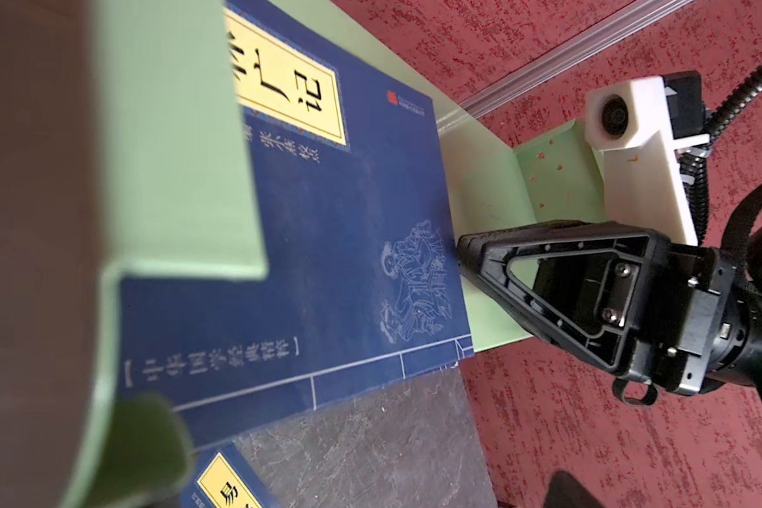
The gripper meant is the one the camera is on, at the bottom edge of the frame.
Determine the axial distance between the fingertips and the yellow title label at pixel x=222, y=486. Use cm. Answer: About 19.9 centimetres.
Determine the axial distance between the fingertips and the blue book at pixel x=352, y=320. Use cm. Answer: About 6.3 centimetres.
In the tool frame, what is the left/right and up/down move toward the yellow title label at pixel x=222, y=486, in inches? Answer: Left 5.0 inches and down 10.5 inches.
